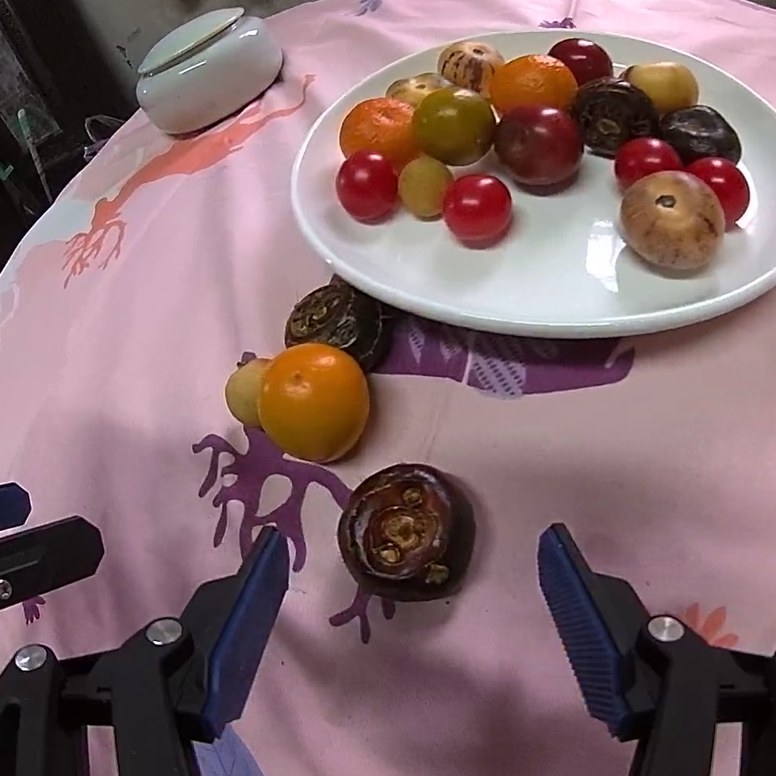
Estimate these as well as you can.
width of the dark purple-brown fruit at column 406, row 528 ... 4.1 cm
viewer distance to the dark brown round fruit at column 613, row 112 ... 18.3 cm
nearer item, the dark purple-brown fruit at column 406, row 528 vs the plate at column 565, row 273 ... the dark purple-brown fruit
the tan fruit at column 670, row 87 depth ... 18.4 cm
